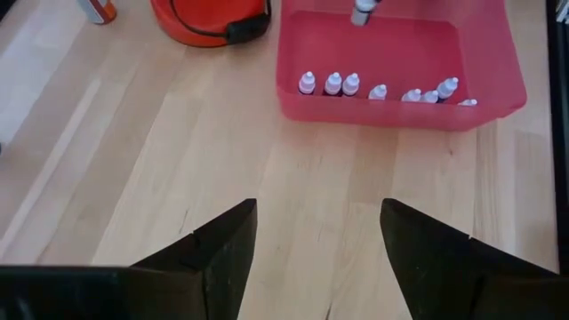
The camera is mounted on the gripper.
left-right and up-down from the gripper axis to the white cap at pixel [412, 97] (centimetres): right: 12.6, then up: 1.6
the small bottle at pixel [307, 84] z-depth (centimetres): 31.4
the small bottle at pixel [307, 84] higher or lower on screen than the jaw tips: higher
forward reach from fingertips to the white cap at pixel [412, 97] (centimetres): 22.4
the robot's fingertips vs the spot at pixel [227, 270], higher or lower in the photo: higher
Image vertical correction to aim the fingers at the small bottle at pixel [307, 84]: up
